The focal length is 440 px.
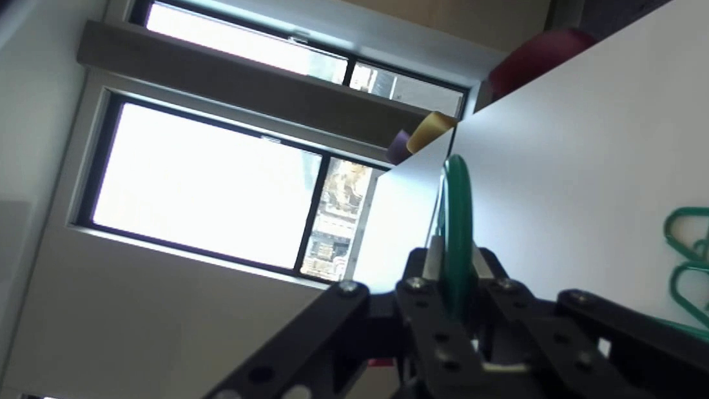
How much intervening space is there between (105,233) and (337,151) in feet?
6.257

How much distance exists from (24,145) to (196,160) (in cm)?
110.2

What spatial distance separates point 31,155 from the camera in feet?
9.658

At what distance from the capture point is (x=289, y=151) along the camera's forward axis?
3.675 meters

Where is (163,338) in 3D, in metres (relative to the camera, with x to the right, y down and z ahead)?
(-1.421, 1.033, 3.279)

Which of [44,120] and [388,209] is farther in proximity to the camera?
[44,120]

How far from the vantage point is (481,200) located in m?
1.139

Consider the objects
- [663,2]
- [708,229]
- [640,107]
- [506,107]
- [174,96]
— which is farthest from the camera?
[174,96]

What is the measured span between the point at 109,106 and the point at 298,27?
1.610 metres

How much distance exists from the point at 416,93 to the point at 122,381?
3317 millimetres

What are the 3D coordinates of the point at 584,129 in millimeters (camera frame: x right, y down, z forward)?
(400, -121, 764)

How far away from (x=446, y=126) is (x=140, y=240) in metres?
2.705

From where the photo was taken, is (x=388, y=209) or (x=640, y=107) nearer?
(x=640, y=107)

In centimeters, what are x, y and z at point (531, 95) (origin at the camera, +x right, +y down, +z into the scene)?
(41.0, -24.2, 102.2)

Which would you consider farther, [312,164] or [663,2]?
[312,164]

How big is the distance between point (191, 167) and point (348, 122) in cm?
131.6

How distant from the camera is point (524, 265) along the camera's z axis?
826 mm

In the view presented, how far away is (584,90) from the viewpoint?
2.627 feet

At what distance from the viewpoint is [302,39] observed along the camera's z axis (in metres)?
3.724

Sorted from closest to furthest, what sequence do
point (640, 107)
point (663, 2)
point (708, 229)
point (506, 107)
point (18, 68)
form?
point (708, 229) → point (640, 107) → point (506, 107) → point (663, 2) → point (18, 68)

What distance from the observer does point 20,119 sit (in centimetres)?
279.9

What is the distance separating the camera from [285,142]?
3663 mm

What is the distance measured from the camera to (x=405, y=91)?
3.990 metres
